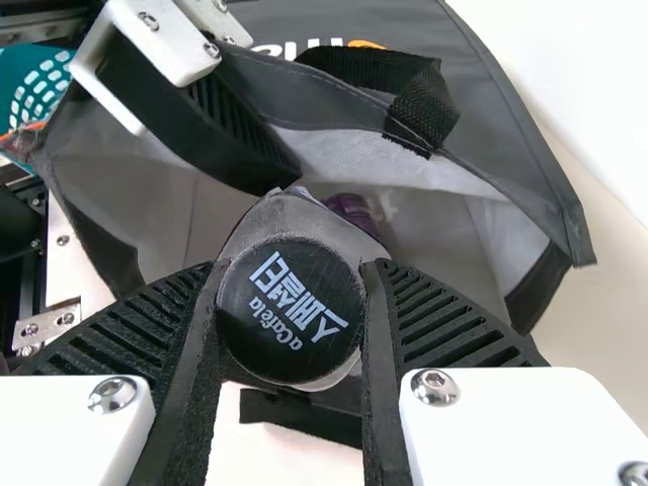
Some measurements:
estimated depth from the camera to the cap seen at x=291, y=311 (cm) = 10
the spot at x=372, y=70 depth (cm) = 23
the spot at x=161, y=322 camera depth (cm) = 9
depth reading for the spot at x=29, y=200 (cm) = 49
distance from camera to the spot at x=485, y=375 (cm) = 7
